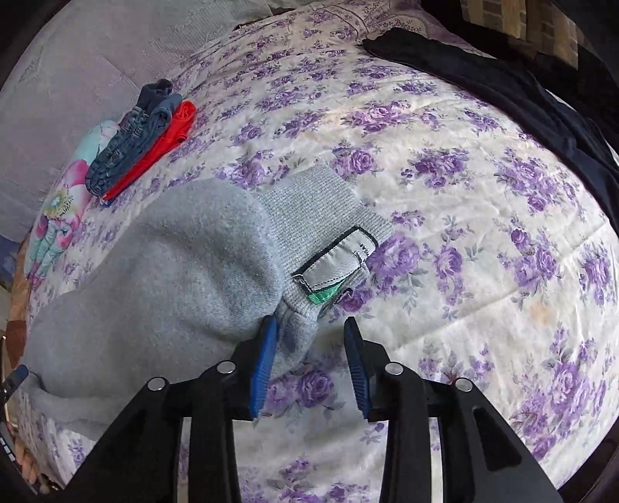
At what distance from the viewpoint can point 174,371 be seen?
0.108 m

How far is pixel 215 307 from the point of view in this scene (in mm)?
115

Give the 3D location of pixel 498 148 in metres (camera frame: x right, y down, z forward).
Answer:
(0.172, -0.106, 0.148)

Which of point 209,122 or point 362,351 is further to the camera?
point 209,122

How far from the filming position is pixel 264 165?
213mm

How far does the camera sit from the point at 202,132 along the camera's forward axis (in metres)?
0.304

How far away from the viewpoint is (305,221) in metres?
0.147

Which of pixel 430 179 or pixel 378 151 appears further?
pixel 378 151

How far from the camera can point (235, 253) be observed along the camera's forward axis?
0.120m

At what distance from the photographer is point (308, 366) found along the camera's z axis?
0.120 m

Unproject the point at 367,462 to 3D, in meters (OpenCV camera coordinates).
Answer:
(0.028, 0.100, 0.086)

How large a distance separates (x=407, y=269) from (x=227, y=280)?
0.100 meters

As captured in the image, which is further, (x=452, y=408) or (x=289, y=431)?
(x=289, y=431)

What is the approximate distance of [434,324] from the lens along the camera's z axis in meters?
0.111

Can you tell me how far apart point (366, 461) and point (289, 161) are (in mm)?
232

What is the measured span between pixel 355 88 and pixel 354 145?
0.457 ft

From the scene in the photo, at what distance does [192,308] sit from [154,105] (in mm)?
381

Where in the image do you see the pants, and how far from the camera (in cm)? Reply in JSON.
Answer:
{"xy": [155, 279], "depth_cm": 12.2}

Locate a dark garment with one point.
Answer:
(503,93)
